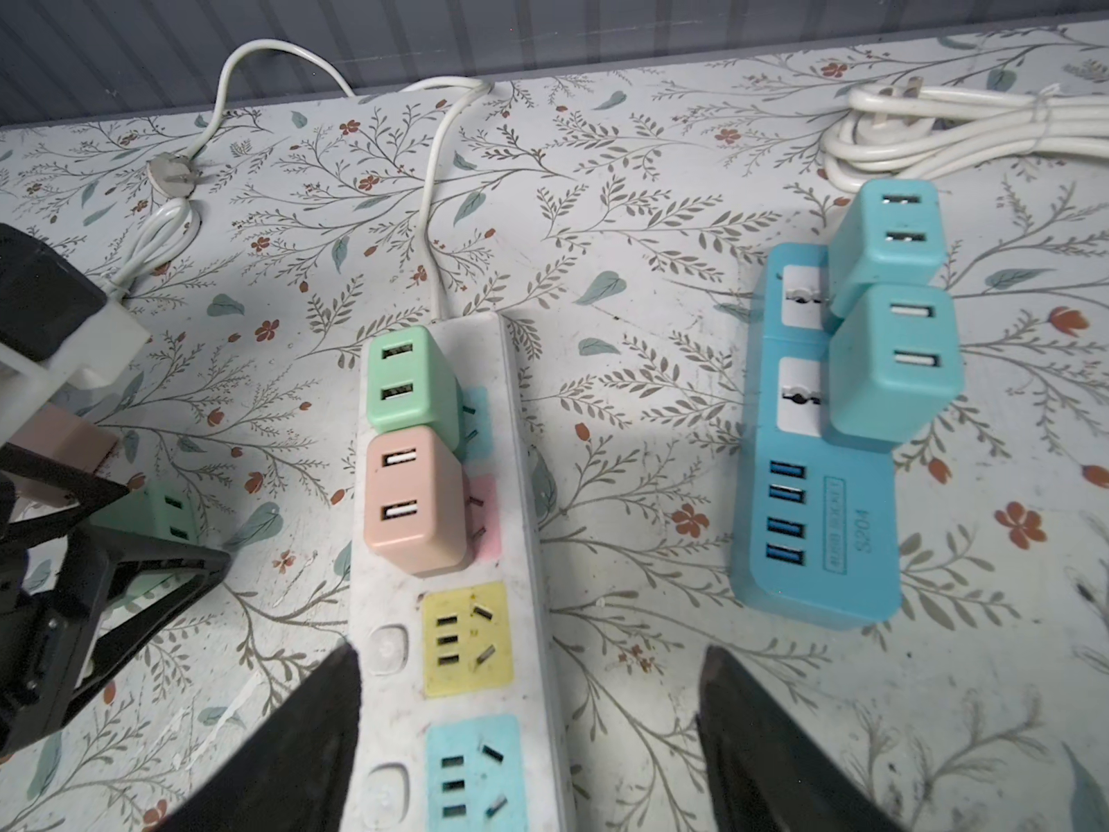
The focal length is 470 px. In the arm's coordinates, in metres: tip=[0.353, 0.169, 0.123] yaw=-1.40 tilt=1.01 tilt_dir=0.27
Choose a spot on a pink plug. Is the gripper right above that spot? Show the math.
Pink plug: at (415, 496)
Going straight down, the gripper lands at: (571, 685)
Error right in the image: about -0.043 m
Error up in the image: about 0.050 m
Image right, in the arm's axes = (cos(yaw), sin(yaw)) = (cos(-1.40), sin(-1.40)) = (0.170, -0.985)
Image up, in the arm's axes = (-sin(yaw), cos(yaw)) = (0.985, 0.170)
Move = error right * image right + error up * image up = -0.043 * (0.170, -0.985) + 0.050 * (0.985, 0.170) = (0.042, 0.051) m
New position = tip + move = (0.353, 0.169) + (0.042, 0.051) = (0.395, 0.220) m
Distance to move = sqrt(0.042^2 + 0.051^2) = 0.066 m
Lined up (within 0.02 m)? 0.066 >= 0.02, so no
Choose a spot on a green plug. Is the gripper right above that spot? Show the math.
Green plug: at (405, 378)
Going straight down, the gripper lands at: (571, 685)
Error right in the image: about -0.051 m
Error up in the image: about 0.093 m
Image right, in the arm's axes = (cos(yaw), sin(yaw)) = (cos(-1.40), sin(-1.40)) = (0.170, -0.985)
Image up, in the arm's axes = (-sin(yaw), cos(yaw)) = (0.985, 0.170)
Move = error right * image right + error up * image up = -0.051 * (0.170, -0.985) + 0.093 * (0.985, 0.170) = (0.083, 0.066) m
New position = tip + move = (0.353, 0.169) + (0.083, 0.066) = (0.436, 0.235) m
Distance to move = sqrt(0.083^2 + 0.066^2) = 0.106 m
Lined up (within 0.02 m)? 0.106 >= 0.02, so no
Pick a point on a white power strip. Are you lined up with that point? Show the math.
White power strip: at (531, 649)
Going straight down, the gripper lands at: (571, 685)
Error right in the image: about -0.011 m
Error up in the image: about 0.010 m
Image right, in the arm's axes = (cos(yaw), sin(yaw)) = (cos(-1.40), sin(-1.40)) = (0.170, -0.985)
Image up, in the arm's axes = (-sin(yaw), cos(yaw)) = (0.985, 0.170)
Move = error right * image right + error up * image up = -0.011 * (0.170, -0.985) + 0.010 * (0.985, 0.170) = (0.008, 0.013) m
New position = tip + move = (0.353, 0.169) + (0.008, 0.013) = (0.361, 0.182) m
Distance to move = sqrt(0.008^2 + 0.013^2) = 0.015 m
Lined up (within 0.02 m)? 0.015 < 0.02, so yes
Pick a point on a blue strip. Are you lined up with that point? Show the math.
Blue strip: at (819, 518)
Going straight down, the gripper lands at: (571, 685)
Error right in the image: about 0.098 m
Error up in the image: about 0.048 m
Image right, in the arm's axes = (cos(yaw), sin(yaw)) = (cos(-1.40), sin(-1.40)) = (0.170, -0.985)
Image up, in the arm's axes = (-sin(yaw), cos(yaw)) = (0.985, 0.170)
Move = error right * image right + error up * image up = 0.098 * (0.170, -0.985) + 0.048 * (0.985, 0.170) = (0.064, -0.088) m
New position = tip + move = (0.353, 0.169) + (0.064, -0.088) = (0.417, 0.081) m
Distance to move = sqrt(0.064^2 + (-0.088)^2) = 0.109 m
Lined up (within 0.02 m)? 0.109 >= 0.02, so no
